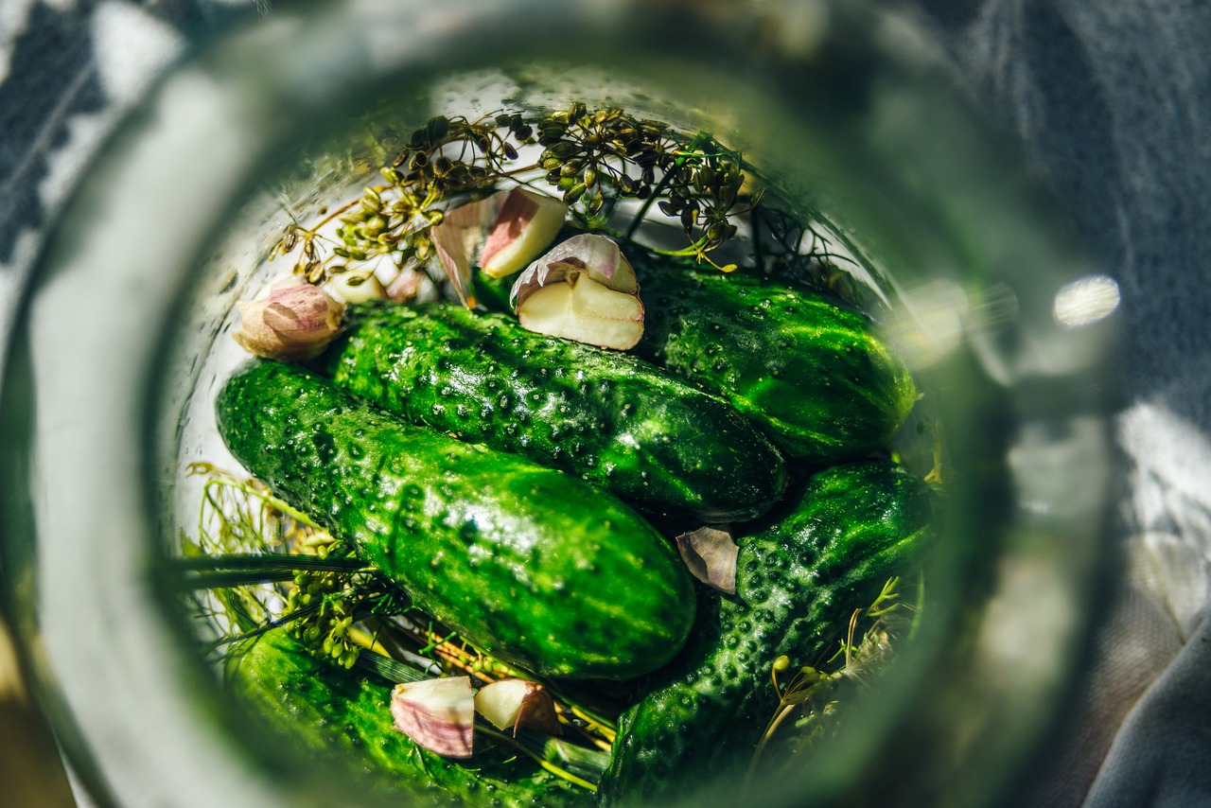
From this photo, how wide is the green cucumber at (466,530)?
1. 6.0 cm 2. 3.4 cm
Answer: 2
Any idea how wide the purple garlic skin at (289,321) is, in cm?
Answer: 1.8 cm
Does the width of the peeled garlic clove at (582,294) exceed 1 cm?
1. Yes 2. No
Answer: 1
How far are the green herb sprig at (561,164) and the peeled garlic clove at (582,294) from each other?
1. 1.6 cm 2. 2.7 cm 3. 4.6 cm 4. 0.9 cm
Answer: 2
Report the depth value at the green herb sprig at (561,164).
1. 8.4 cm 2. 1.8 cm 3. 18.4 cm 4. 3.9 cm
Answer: 3
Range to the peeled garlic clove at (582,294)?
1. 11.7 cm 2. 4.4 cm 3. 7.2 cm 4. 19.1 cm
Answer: 4
